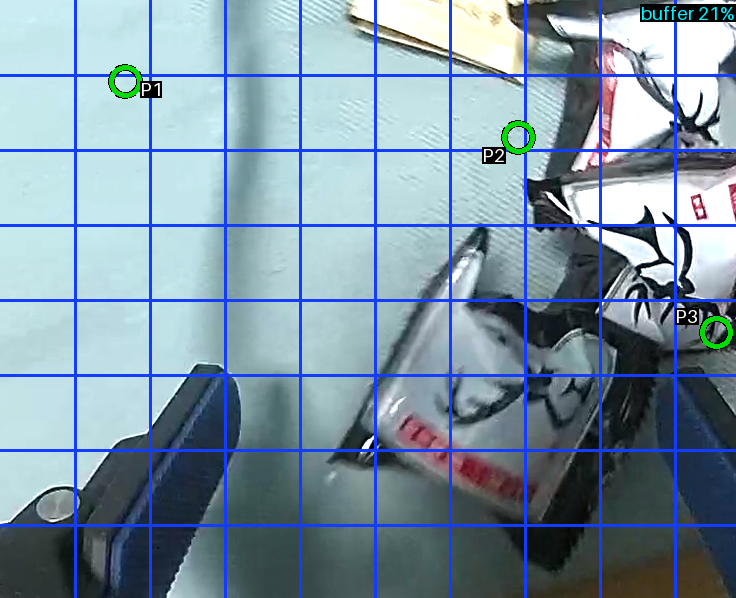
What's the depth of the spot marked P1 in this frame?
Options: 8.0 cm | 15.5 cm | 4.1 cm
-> 15.5 cm
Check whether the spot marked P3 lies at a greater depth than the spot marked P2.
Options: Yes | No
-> No
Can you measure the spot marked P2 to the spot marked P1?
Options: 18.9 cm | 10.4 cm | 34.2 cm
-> 10.4 cm
